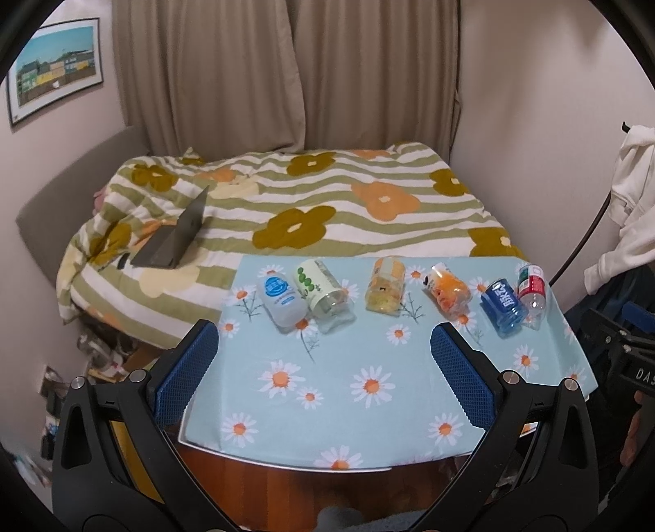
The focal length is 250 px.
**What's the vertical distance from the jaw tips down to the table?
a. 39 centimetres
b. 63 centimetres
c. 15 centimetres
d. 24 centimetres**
d

